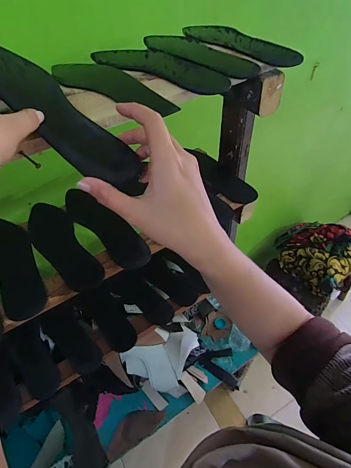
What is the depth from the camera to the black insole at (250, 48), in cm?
43.3
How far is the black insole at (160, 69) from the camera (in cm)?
37.6
